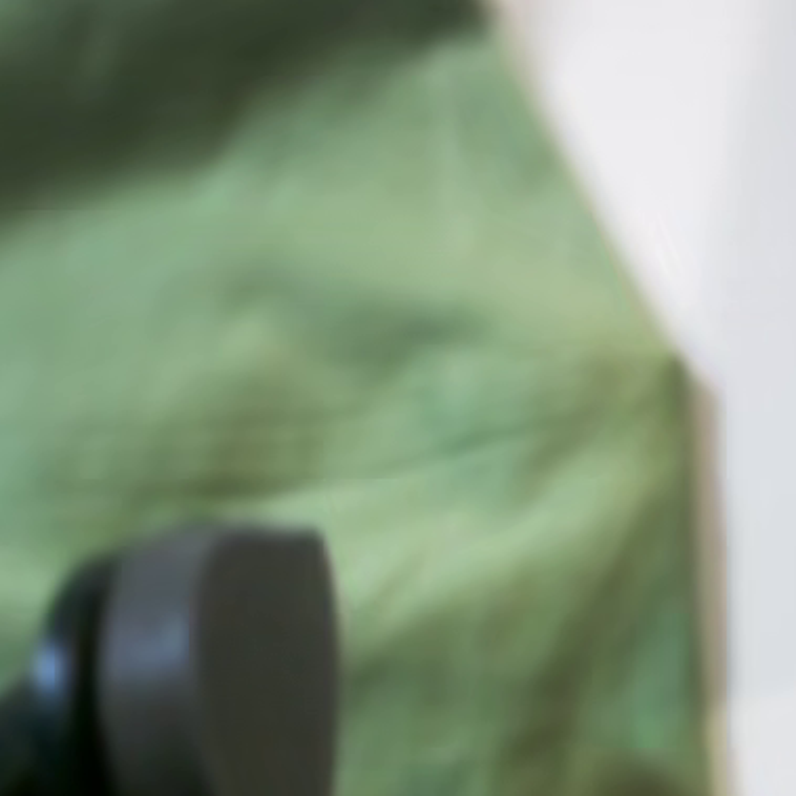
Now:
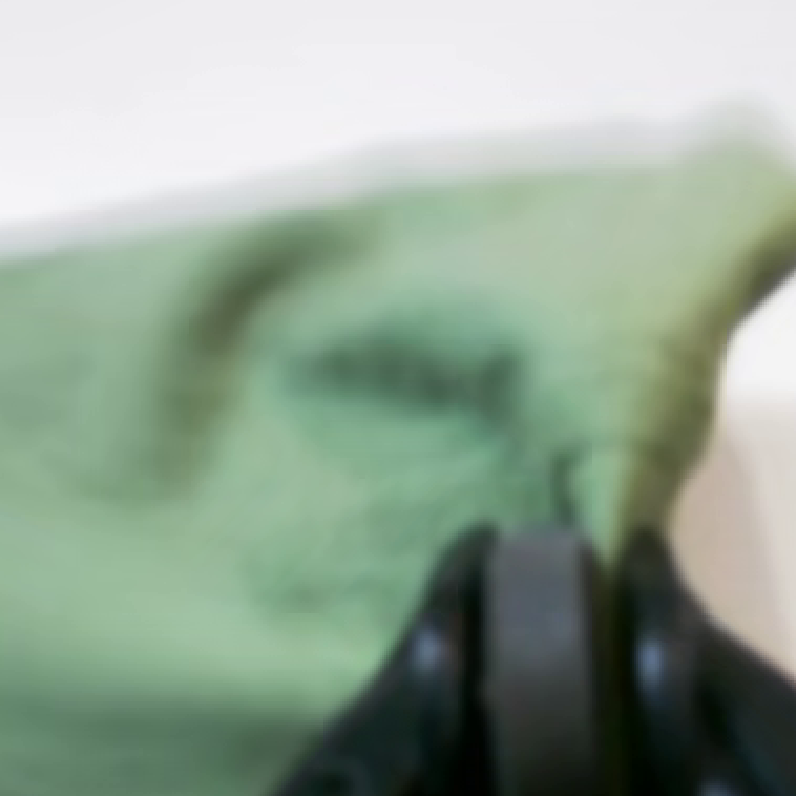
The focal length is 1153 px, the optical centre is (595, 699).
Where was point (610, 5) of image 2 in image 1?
out of view
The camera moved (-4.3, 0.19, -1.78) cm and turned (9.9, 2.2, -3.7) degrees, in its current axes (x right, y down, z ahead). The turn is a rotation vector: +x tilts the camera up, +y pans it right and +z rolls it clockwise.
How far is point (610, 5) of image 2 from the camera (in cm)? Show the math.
Same point in image 1: out of view, so can't triangulate
Estimated depth ≈ 20.8 cm
